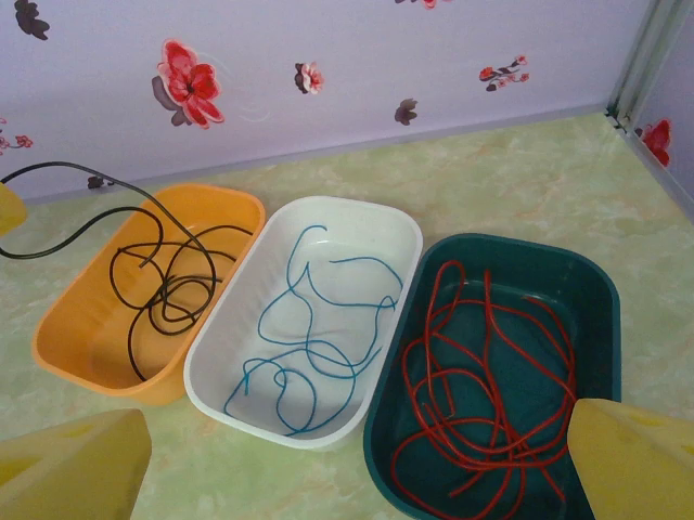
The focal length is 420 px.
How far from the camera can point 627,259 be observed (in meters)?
0.433

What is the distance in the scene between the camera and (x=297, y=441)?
30.4 cm

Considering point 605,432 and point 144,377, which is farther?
point 144,377

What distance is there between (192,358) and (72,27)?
1.375ft

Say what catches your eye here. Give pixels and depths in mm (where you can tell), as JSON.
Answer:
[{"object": "red cable", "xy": [485, 369]}, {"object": "thin blue cable", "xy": [309, 347]}, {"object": "dark green plastic tray", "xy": [602, 293], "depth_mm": 350}, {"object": "table", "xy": [511, 174], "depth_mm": 530}, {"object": "white plastic tray", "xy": [396, 244], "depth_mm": 451}]

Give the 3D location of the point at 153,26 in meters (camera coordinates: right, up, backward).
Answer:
(-0.230, 0.275, -0.489)

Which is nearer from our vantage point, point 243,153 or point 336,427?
point 336,427

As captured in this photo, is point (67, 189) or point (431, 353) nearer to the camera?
point (431, 353)

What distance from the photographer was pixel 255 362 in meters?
0.413

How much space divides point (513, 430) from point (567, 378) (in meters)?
0.070

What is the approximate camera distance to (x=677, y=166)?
54.4 centimetres

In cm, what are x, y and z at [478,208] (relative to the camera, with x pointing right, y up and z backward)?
(15.3, 6.2, -50.2)

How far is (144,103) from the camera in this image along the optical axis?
0.560 m

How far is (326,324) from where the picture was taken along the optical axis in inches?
16.95

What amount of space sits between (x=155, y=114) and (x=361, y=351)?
0.433m

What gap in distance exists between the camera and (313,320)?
17.16 inches

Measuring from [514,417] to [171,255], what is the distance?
414 mm

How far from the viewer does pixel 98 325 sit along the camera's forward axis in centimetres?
44.9
